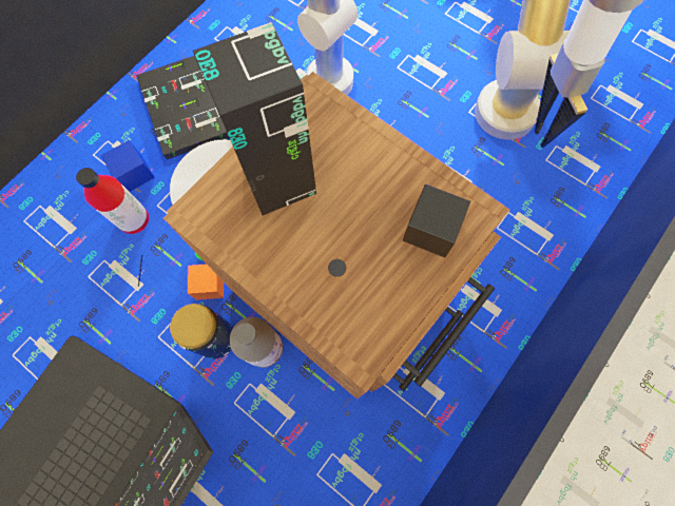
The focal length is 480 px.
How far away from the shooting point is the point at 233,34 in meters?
1.054

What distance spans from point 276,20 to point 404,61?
11.77 inches

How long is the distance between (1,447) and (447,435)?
28.81 inches

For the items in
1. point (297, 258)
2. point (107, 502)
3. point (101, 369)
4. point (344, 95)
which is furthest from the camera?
point (101, 369)

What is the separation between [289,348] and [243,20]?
0.728 meters

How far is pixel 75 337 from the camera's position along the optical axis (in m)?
0.841

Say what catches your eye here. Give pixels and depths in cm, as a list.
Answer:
- box [262,114]: 37.6 cm
- jar [201,331]: 70.8 cm
- bottle [113,200]: 79.4 cm
- cube [128,166]: 89.0 cm

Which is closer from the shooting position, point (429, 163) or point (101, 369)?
point (429, 163)

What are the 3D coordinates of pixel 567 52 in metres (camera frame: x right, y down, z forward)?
(0.257, -0.224, 0.536)

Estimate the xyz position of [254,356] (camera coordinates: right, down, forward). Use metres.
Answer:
(-0.123, 0.154, 0.713)

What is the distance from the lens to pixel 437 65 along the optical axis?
102.1 centimetres

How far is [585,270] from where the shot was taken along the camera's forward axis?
806mm

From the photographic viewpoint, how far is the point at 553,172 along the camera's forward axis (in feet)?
3.087

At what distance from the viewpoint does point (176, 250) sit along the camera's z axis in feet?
2.957

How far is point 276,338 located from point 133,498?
0.310 meters

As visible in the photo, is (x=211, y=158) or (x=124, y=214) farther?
(x=211, y=158)

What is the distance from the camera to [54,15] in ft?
2.956

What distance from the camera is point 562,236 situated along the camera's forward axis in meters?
0.900
